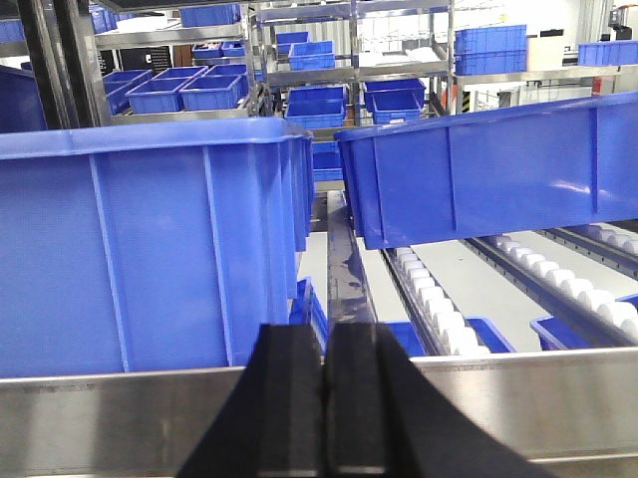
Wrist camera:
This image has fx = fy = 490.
lens-to-tilted blue bin @ (498, 168) distance (inches) = 26.6
the spot at (498, 221) range from camera (inches) = 27.4
3D dist the tilted blue bin @ (498, 168) to the spot at (498, 221) (inches) = 3.0
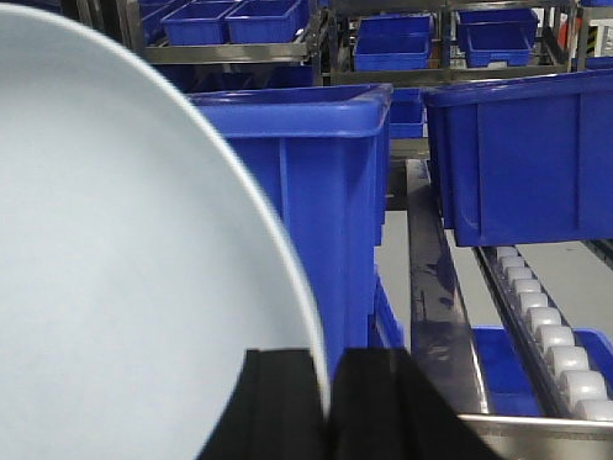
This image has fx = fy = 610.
lens-to-plate @ (88, 307) distance (inches) = 6.3
the spot at (160, 418) range from camera (inches) = 6.2
3D dist the plate @ (88, 307) to the spot at (252, 419) (inches) = 3.3
